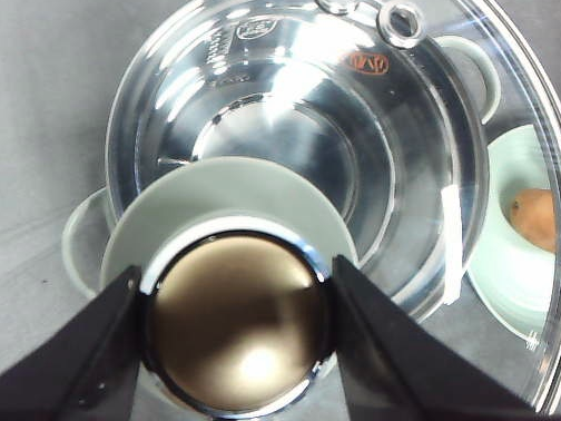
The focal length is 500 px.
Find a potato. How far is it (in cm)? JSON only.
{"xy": [533, 206], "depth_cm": 43.7}
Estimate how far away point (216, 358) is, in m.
0.106
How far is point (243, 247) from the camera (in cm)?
10.7
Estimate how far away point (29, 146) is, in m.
0.429
